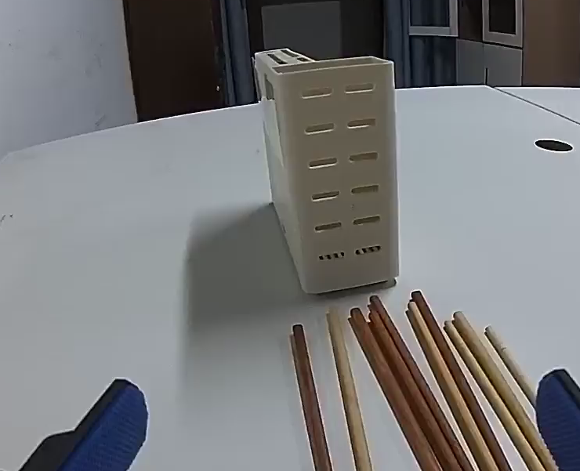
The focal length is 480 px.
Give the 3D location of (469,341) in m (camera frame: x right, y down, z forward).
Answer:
(0.116, 0.069, 0.296)

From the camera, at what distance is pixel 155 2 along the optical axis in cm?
226.3

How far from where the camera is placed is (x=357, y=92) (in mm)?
308

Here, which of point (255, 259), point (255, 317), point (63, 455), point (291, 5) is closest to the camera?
point (63, 455)

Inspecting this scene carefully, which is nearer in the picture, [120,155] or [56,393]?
[56,393]

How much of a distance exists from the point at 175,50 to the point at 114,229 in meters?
2.134

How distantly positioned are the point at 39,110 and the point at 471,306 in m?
1.399

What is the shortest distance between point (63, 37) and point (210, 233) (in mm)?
1424

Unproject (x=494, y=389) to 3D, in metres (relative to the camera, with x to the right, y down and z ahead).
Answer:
(0.118, 0.090, 0.255)

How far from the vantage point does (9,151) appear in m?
1.117

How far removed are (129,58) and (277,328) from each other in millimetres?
2439

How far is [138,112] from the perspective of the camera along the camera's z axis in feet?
8.234

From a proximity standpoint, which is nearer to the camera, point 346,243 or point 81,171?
point 346,243

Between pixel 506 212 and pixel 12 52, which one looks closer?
pixel 506 212

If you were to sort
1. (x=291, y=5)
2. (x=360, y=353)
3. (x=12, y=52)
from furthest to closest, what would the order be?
1. (x=291, y=5)
2. (x=12, y=52)
3. (x=360, y=353)

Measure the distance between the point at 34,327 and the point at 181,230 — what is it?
7.57 inches

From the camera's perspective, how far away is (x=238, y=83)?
3.376 metres

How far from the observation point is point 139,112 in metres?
2.516

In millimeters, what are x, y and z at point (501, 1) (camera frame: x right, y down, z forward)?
(1145, -1336, 2298)

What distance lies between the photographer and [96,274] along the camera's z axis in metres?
0.440

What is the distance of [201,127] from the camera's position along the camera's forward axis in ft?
3.040

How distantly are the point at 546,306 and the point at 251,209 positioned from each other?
32.7 centimetres

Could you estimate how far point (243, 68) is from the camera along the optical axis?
3.368m
